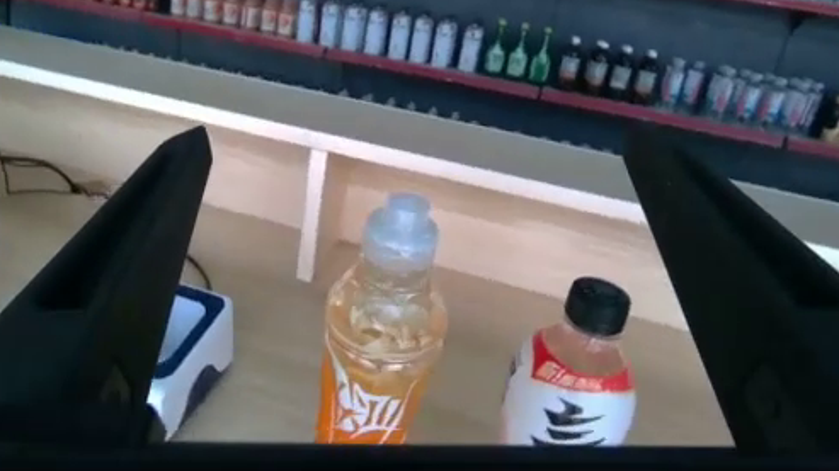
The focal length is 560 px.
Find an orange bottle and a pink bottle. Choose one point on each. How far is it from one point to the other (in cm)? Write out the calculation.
Orange bottle: at (383, 335), depth ≈ 27.9 cm
Pink bottle: at (570, 386), depth ≈ 26.1 cm
Offset in the image plane ≈ 8.9 cm
Depth offset = 27.9 - 26.1 = 1.8 cm
Total distance = √(offset in the image plane² + depth offset²) = √(8.9² + 1.8²) = 9.1 cm
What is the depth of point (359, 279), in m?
0.29
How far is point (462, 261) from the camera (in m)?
0.64
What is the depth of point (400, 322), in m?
0.28
